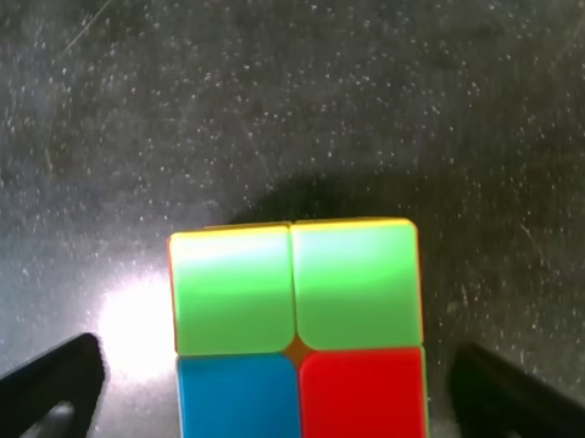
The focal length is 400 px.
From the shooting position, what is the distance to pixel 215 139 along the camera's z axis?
0.430 ft

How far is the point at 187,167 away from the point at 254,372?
0.250 ft

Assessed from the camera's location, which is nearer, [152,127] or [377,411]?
[377,411]

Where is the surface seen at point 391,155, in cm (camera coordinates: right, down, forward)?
(3.2, -2.0, 12.9)

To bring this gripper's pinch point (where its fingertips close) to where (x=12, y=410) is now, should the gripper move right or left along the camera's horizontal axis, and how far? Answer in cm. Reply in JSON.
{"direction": "left", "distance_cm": 4.3}

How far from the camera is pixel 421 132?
0.425ft

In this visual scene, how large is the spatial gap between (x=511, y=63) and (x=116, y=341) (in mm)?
157

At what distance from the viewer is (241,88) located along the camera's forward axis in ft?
0.431

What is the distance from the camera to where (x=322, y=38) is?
13.1 cm

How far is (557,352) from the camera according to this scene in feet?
0.415

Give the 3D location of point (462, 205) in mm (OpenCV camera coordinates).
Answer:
(54, -4, 128)

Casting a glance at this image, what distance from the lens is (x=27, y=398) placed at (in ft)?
0.219

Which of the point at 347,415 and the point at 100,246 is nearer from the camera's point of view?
the point at 347,415

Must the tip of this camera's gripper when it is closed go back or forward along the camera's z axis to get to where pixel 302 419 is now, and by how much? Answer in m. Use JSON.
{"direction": "back", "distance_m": 0.021}

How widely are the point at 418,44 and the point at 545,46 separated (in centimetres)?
3.9

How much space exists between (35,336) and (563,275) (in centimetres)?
17.3

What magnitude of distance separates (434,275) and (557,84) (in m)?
0.072

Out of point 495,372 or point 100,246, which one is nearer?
point 495,372

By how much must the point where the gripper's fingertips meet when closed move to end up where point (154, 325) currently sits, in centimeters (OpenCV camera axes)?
(-4.2, 0.4, 3.1)

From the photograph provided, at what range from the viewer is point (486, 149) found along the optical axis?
129 millimetres

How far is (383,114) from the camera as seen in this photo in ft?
0.426

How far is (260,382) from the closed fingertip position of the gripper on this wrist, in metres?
0.021

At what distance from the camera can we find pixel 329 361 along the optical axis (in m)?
0.078

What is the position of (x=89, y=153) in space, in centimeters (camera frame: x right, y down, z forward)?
(-6.9, -2.2, 13.2)
